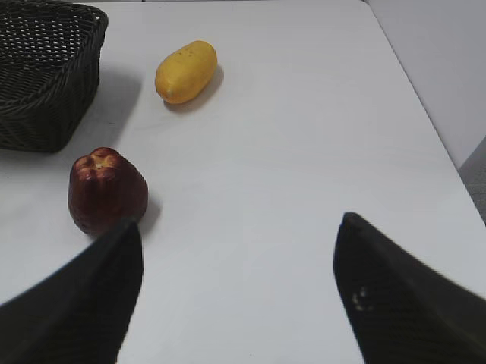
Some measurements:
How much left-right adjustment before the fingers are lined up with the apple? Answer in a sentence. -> It's 11.4 cm to the left.
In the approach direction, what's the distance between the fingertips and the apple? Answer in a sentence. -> The apple is 19.2 cm ahead.
